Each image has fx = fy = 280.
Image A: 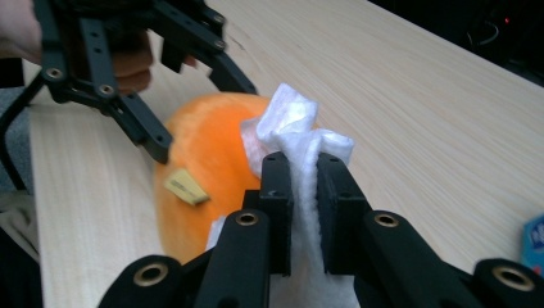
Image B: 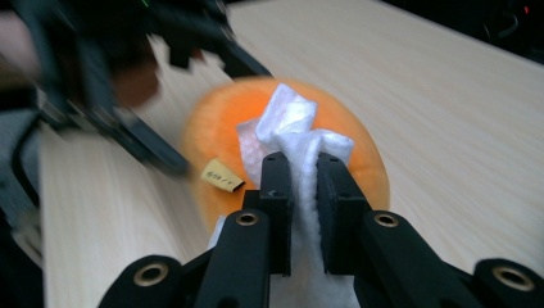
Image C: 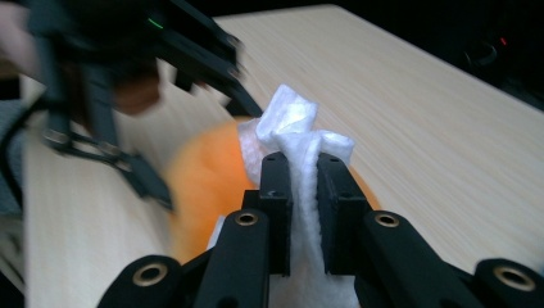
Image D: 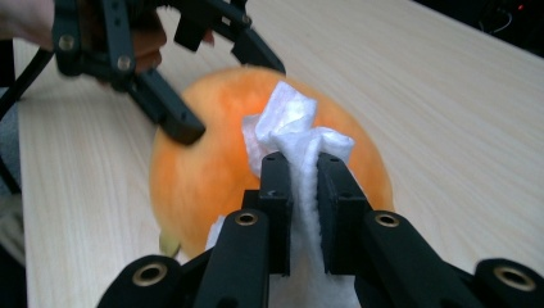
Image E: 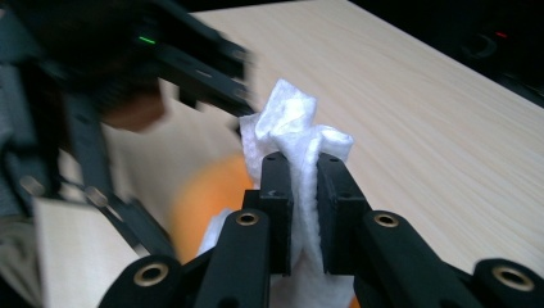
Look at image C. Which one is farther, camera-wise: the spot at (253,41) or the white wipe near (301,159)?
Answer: the spot at (253,41)
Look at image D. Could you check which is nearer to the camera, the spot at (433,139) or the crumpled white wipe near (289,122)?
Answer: the crumpled white wipe near (289,122)
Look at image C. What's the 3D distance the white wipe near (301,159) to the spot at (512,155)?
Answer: 35 cm
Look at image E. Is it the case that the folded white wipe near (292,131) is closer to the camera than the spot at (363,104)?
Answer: yes
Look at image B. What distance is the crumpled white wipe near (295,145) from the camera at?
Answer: 10 cm
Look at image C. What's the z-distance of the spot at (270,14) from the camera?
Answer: 57 cm
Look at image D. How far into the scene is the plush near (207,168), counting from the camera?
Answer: 11 cm
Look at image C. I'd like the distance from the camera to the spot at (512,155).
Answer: 32 cm
